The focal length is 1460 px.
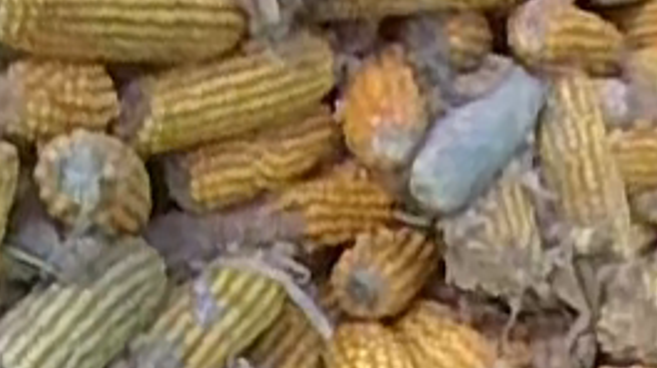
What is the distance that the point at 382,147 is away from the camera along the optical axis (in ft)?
2.645

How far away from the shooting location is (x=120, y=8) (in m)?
0.656

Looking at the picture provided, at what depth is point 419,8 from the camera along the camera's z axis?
830mm

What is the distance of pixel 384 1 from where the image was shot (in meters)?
0.821

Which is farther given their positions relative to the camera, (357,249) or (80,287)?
(357,249)

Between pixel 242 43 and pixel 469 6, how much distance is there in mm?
163

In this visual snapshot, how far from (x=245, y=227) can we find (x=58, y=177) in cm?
18.3

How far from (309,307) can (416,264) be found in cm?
12.0

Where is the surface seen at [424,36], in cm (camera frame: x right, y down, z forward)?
(5.4, -8.4, 84.9)

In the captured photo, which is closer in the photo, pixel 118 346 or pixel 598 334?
pixel 118 346

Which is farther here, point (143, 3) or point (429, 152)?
point (429, 152)

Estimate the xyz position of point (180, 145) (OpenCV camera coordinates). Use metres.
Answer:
(-0.076, -0.020, 0.750)

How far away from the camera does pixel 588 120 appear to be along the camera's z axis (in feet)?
3.007

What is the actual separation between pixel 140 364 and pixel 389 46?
0.259m

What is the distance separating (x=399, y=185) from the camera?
843 mm

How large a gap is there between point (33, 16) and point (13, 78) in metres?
0.046

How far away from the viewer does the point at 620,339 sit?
898 mm

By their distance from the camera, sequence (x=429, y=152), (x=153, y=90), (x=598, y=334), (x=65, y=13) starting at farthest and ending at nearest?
(x=598, y=334)
(x=429, y=152)
(x=153, y=90)
(x=65, y=13)

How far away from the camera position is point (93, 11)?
25.29 inches

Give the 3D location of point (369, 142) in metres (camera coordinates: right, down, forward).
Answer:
(0.022, -0.022, 0.805)

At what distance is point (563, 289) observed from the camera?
0.872 meters

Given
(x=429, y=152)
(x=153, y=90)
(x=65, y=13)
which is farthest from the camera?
(x=429, y=152)

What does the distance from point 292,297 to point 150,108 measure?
0.497 ft
